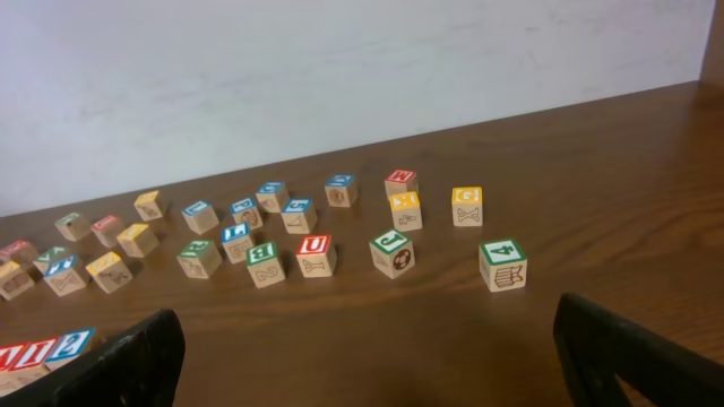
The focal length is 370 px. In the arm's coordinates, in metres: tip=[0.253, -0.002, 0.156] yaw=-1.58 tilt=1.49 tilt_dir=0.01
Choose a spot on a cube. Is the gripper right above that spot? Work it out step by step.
Cube: pixel (503, 260)
Going straight down, the gripper lands: below the image
Offset right in the image ~ 0.093 m
Offset up in the image ~ 0.170 m
Image right, in the arm's axes = (cos(yaw), sin(yaw)) = (cos(-1.58), sin(-1.58)) = (-0.009, -1.000)
Image up, in the arm's axes = (-sin(yaw), cos(yaw)) = (1.000, -0.009)
Move = offset right * image right + offset up * image up = 0.093 * (-0.009, -1.000) + 0.170 * (1.000, -0.009) = (0.169, -0.095) m
Goal = tip + move = (0.253, -0.002) + (0.169, -0.095) = (0.422, -0.097) m
Length of the move = sqrt(0.169**2 + (-0.095)**2) = 0.194 m
Lined up (within 0.02 m)? 0.194 >= 0.02, so no
